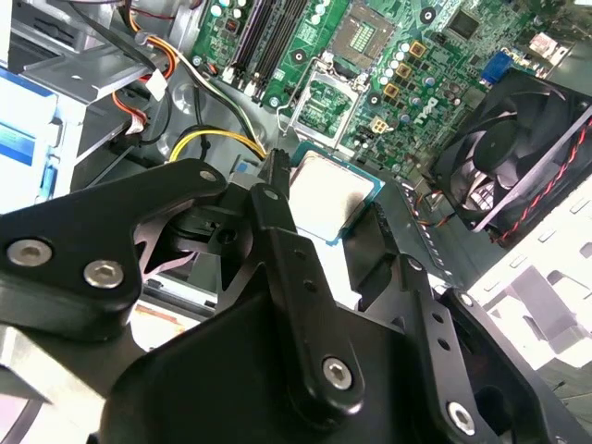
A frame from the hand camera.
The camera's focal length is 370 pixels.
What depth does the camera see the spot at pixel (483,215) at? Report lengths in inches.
I'd say 8.7 inches.
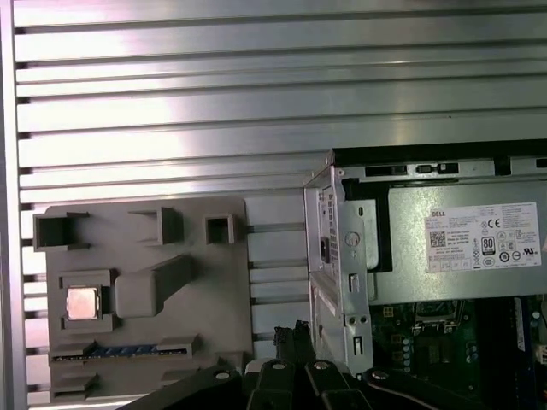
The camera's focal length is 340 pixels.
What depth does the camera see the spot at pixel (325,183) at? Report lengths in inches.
I'd say 11.9 inches.
